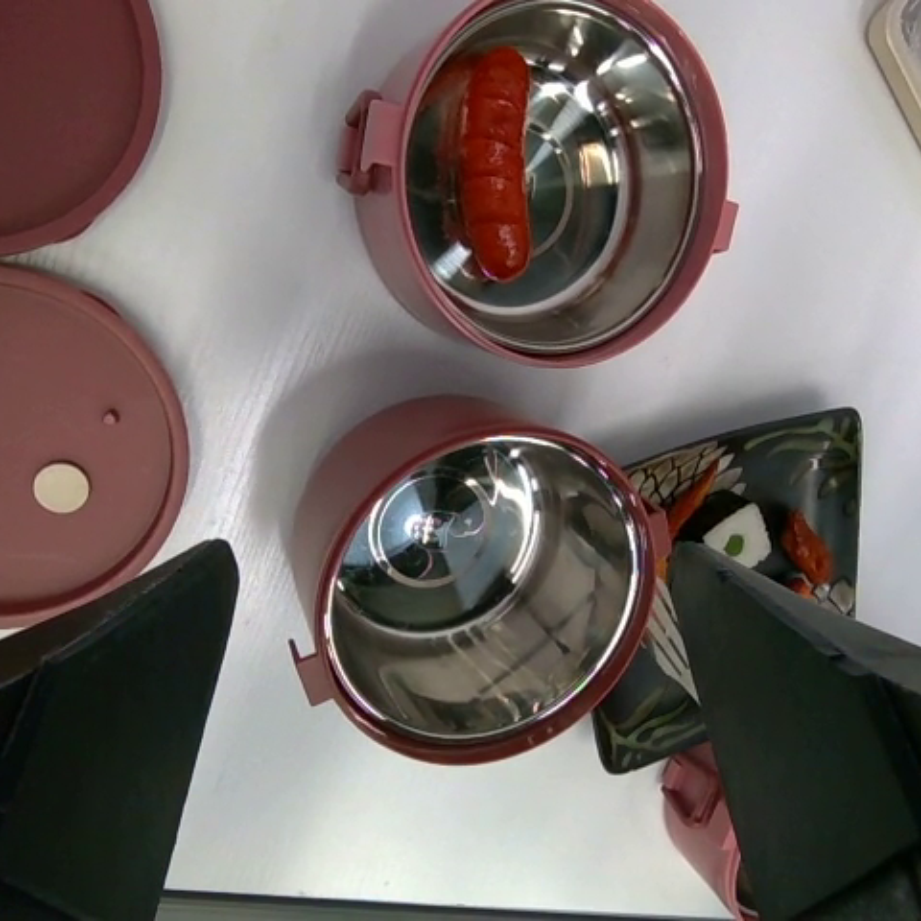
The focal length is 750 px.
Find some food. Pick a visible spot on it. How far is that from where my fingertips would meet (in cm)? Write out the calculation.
Where the fingertips would meet: at (457, 564), depth ≈ 14.9 cm
Food: at (499, 81), depth ≈ 30.7 cm
Ahead = object depth − fingertip depth = 30.7 − 14.9 = 15.8 cm
Right of the fingertips ≈ 1.5 cm
Down from the fingertips ≈ -17.9 cm
Total distance = √(ahead² + right² + down²) = √(15.8² + 1.5² + (-17.9)²) = 23.9 cm
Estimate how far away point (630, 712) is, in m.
0.443
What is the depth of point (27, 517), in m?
0.305
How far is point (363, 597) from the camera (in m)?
0.363
